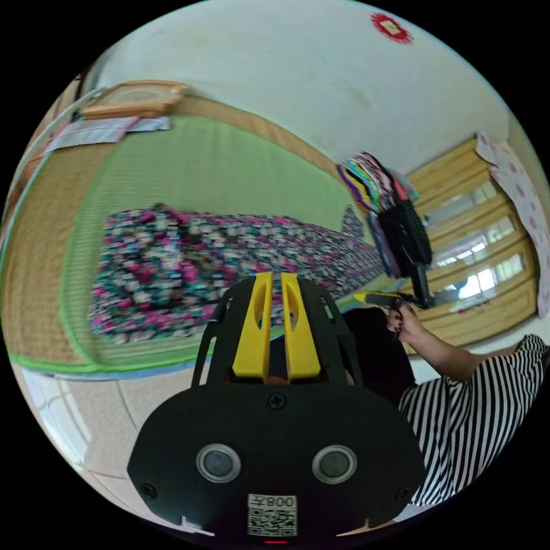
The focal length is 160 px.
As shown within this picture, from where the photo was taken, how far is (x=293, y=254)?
0.478 metres

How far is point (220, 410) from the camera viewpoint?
4.3 centimetres

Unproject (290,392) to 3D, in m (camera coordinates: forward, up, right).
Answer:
(0.050, -0.040, 0.004)

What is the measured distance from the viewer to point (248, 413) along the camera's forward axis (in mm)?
43

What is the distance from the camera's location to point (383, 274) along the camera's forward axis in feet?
3.027

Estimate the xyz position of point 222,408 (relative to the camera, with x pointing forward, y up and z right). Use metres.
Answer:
(0.044, -0.044, -0.019)

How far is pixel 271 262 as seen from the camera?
1.376 ft

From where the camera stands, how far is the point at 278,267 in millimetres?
427

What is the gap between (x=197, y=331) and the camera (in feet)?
0.893

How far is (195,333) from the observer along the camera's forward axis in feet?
0.880

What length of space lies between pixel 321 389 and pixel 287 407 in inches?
0.55

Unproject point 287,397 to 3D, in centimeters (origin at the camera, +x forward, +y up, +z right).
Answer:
(4.8, -4.1, 0.4)

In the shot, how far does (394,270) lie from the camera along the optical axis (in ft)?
3.028
